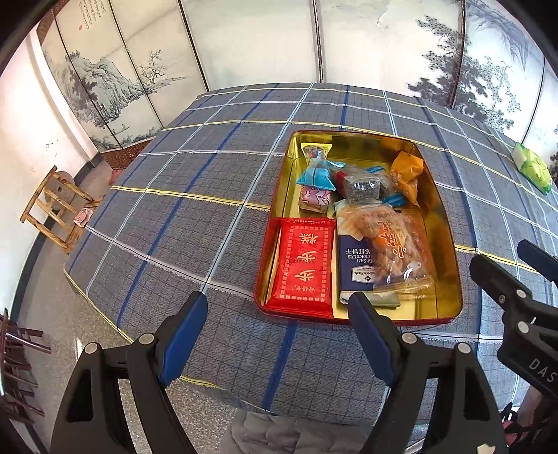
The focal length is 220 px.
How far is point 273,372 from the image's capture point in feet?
0.539

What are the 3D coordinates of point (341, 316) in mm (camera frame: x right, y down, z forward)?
(58, 72, 180)

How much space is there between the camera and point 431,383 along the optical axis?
0.420 ft

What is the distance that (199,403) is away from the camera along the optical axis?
0.620 metres

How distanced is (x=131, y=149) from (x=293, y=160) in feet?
5.295

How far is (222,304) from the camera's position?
204 millimetres

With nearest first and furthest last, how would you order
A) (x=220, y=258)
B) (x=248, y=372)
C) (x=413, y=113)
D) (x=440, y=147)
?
(x=248, y=372) < (x=220, y=258) < (x=440, y=147) < (x=413, y=113)

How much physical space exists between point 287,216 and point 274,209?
4.7 centimetres

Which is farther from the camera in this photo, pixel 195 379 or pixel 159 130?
pixel 159 130

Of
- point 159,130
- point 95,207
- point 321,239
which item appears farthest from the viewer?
point 159,130

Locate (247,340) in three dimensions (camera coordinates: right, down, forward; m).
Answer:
(-0.028, 0.096, 0.182)

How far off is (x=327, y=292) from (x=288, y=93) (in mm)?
516

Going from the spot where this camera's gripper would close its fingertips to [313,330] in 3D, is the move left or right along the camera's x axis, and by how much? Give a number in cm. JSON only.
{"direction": "right", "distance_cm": 3.2}

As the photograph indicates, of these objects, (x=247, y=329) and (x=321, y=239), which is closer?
(x=247, y=329)

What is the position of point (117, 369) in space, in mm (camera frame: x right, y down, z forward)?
(-61, 50, 53)

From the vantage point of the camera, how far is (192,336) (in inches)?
3.36

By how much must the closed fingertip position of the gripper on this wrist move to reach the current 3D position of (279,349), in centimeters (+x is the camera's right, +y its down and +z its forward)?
(0.2, 6.6, 4.5)

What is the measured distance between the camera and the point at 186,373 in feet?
0.555

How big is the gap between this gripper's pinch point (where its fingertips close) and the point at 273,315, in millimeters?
31

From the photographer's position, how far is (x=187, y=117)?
0.491 m

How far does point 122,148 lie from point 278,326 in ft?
5.900

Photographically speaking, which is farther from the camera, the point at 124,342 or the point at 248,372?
the point at 124,342

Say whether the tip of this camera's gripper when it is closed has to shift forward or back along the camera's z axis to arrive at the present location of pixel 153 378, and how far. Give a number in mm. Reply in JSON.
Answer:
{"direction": "back", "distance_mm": 80}

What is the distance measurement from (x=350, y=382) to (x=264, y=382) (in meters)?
0.076

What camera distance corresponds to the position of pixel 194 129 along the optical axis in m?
0.432

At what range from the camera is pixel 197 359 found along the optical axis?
0.176 meters

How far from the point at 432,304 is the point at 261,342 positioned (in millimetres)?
175
